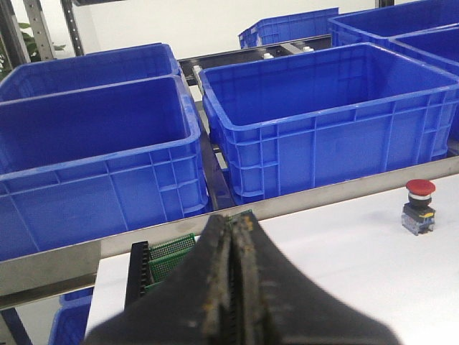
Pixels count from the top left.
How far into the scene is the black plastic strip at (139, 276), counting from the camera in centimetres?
Approx. 38.8 cm
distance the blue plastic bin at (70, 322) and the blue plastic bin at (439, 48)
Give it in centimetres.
Approx. 119.0 cm
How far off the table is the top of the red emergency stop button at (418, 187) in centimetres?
Approx. 7.5 cm
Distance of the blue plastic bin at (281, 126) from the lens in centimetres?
Approx. 54.8 cm
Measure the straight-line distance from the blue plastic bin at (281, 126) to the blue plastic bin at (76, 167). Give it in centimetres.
Approx. 30.9 cm
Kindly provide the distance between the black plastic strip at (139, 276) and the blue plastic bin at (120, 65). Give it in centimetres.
Approx. 79.2 cm
